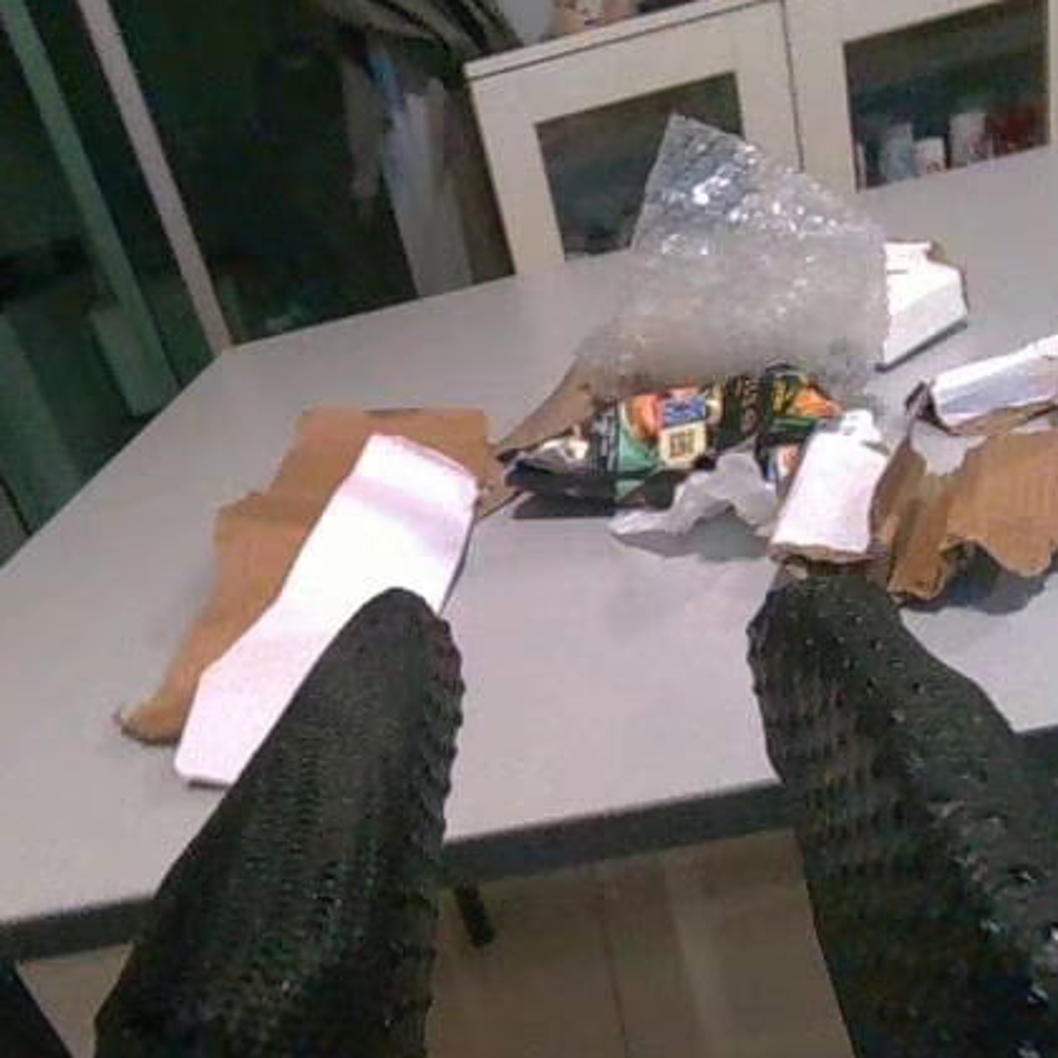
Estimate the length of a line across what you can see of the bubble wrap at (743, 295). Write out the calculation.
Real size ≈ 10.0 cm
Endpoints: (630, 252), (879, 348)
Size in the image = √((879 − 630)² + (348 − 252)²) = 267 px
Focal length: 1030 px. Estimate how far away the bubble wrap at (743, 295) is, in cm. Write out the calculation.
Depth = focal length × real size / size in the image = 1030 × 10.0 / 267 = 38.6 cm
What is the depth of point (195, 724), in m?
0.301
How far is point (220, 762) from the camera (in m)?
0.286
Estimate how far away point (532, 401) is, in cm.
54.6
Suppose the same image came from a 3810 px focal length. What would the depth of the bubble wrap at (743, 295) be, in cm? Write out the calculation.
Depth = focal length × real size / size in the image = 3810 × 10.0 / 267 = 142.7 cm
